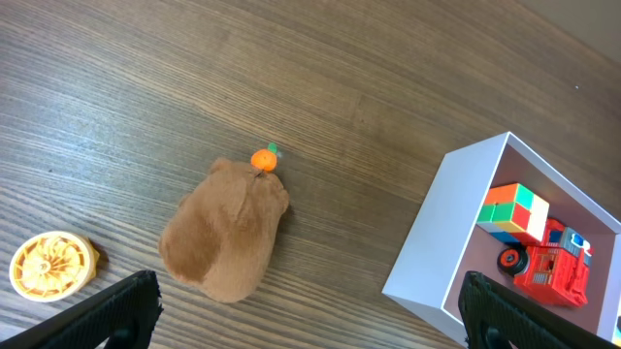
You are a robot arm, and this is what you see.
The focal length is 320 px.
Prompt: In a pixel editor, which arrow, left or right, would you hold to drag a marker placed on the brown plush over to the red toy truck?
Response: Right.

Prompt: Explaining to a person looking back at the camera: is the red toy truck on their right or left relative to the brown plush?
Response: Left.

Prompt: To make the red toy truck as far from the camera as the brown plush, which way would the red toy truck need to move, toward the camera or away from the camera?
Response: Toward the camera.

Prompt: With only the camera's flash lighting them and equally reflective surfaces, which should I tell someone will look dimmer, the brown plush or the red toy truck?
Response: The red toy truck.

